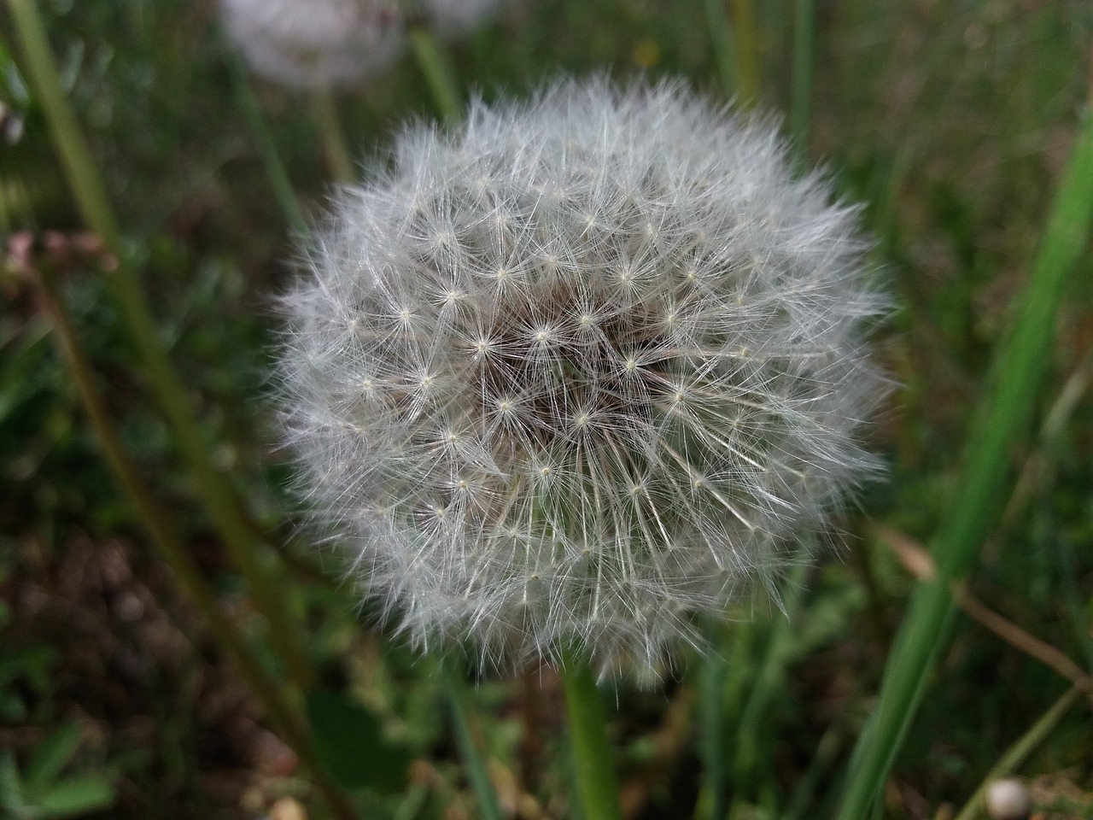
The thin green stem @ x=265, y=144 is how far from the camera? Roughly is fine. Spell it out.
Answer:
thirteen centimetres
